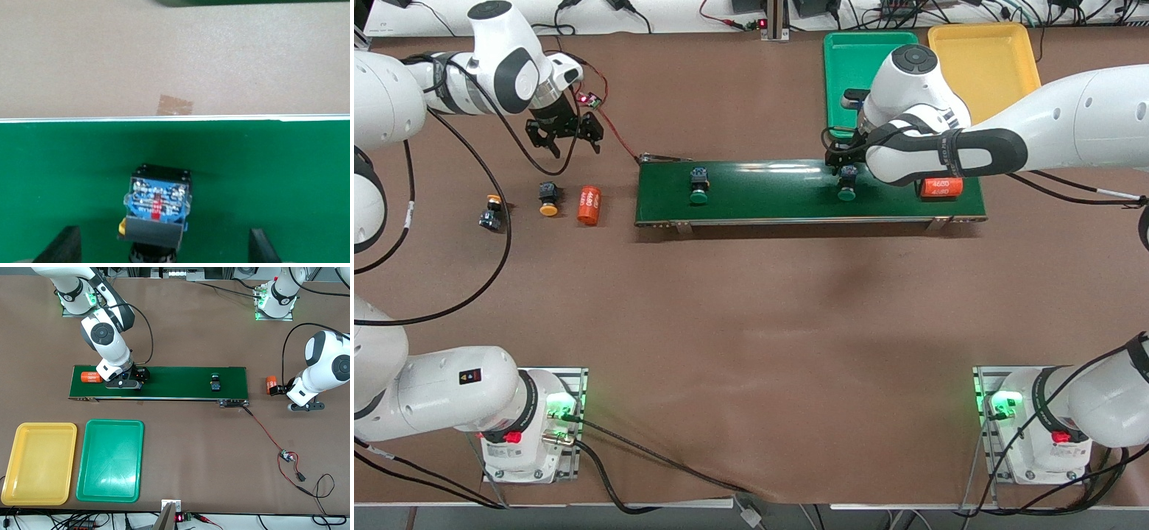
The surface at (60, 193) vs the green-capped button at (155, 237): how much deeper into the scene is the first?
It's 4.2 cm farther away.

Checking: how far is the surface at (258, 167) from my camera right now?
That's 17.4 cm.

Okay, the surface at (186, 247) versus the surface at (250, 62): which one's closer to the camera?
The surface at (186, 247) is nearer the lens.

How far into the scene is the surface at (240, 182), counting from the camera?
Close to 17.7 cm.

